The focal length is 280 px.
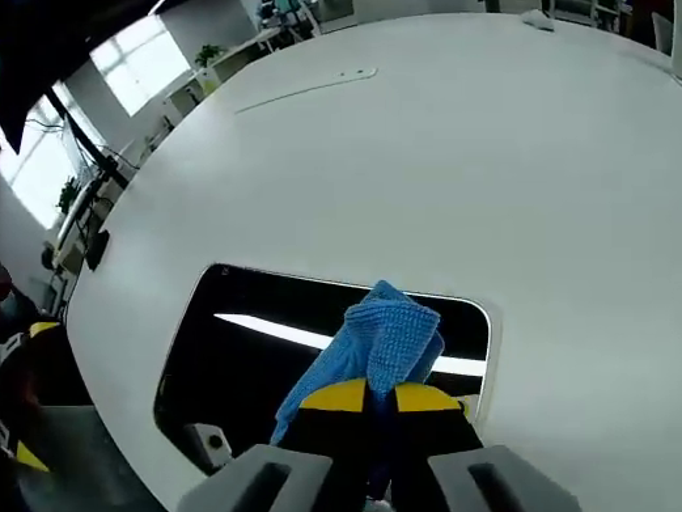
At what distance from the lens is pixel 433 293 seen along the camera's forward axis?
5.52 inches

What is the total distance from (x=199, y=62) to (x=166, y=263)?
4.654 metres

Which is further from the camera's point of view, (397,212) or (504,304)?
(397,212)

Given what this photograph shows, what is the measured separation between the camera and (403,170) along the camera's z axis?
0.202 meters

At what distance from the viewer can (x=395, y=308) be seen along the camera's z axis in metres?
0.105

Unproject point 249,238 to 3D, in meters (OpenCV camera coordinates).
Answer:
(-0.077, -0.014, 0.221)

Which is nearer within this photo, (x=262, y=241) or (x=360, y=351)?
(x=360, y=351)

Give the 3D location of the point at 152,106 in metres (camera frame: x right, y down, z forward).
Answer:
(-3.238, -2.474, 3.303)

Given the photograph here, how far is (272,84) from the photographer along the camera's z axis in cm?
50.4

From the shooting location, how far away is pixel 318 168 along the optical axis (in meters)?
0.242

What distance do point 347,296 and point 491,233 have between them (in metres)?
0.093

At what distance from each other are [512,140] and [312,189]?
17.6 centimetres

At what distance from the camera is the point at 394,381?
92 millimetres

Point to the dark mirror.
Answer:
(258,346)

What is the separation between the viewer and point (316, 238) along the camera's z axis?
0.194 meters

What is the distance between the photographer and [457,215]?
162mm

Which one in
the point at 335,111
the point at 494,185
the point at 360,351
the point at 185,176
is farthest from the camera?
the point at 185,176

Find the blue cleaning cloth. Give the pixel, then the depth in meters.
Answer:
(376, 338), 0.103 meters

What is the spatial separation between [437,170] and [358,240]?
0.081 meters
